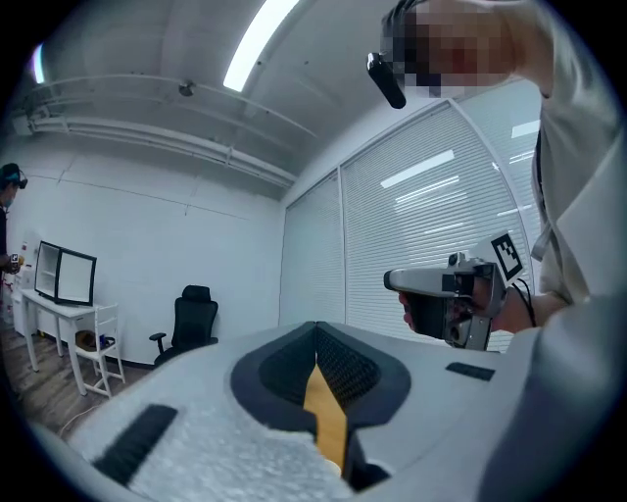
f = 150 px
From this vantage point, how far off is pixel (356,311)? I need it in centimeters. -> 99 centimeters
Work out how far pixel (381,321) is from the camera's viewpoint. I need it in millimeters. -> 836 millimeters
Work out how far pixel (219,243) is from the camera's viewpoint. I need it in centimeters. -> 182 centimeters
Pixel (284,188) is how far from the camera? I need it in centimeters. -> 251 centimeters
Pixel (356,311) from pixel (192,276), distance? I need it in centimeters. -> 191 centimeters
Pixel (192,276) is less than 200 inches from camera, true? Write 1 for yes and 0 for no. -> 1
